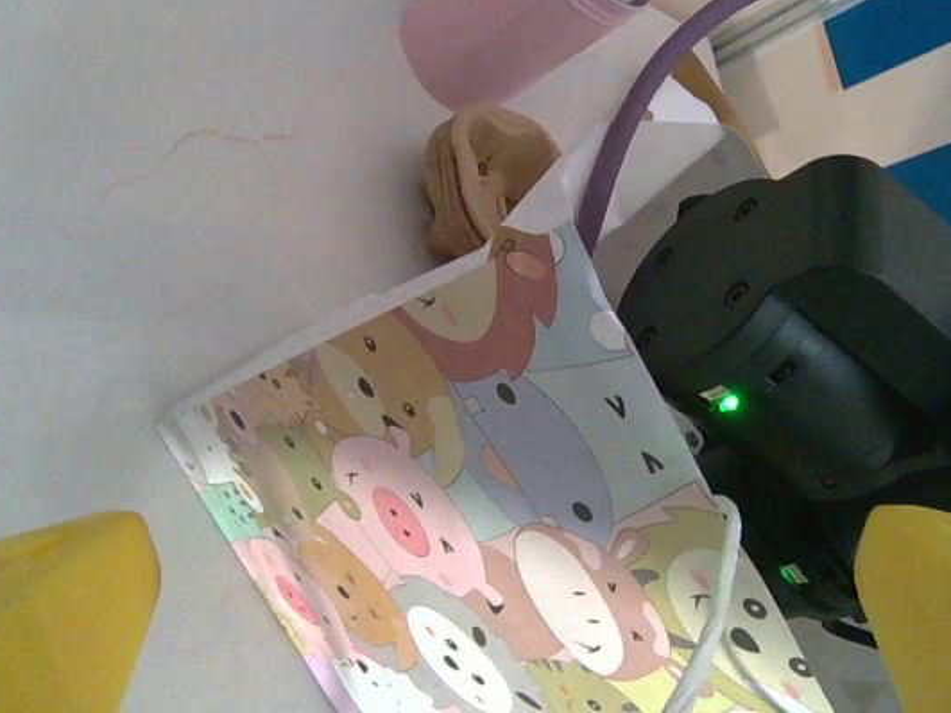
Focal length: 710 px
Distance from the end of the fingers to the bag @ (x=511, y=518), please.
10.6 centimetres
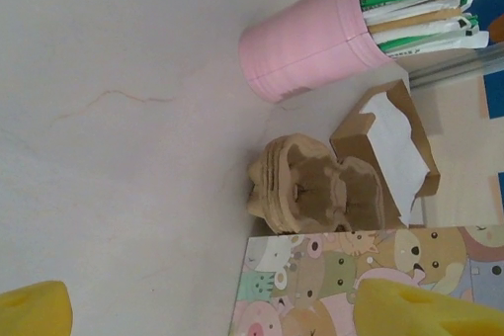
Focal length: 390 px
Distance from the end of the fingers to the straw cup, please.
36.2 centimetres
